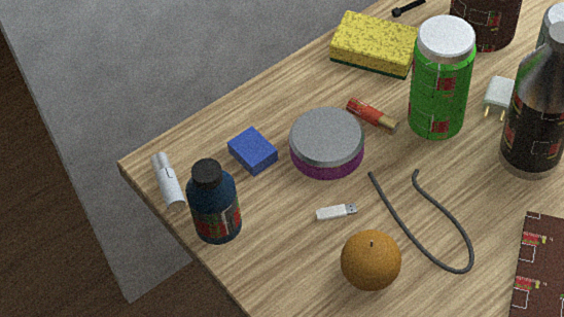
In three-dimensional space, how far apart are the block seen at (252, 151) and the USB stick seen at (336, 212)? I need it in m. approximately 0.119 metres
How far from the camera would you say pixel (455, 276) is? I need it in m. approximately 0.882 metres
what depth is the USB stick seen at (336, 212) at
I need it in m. approximately 0.928 metres
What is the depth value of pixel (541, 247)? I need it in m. approximately 0.882 metres
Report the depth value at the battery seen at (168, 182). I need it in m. approximately 0.948 metres
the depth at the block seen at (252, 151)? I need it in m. approximately 0.967 metres
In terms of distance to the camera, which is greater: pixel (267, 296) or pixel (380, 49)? pixel (380, 49)
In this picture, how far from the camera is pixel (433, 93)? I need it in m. approximately 0.912 metres
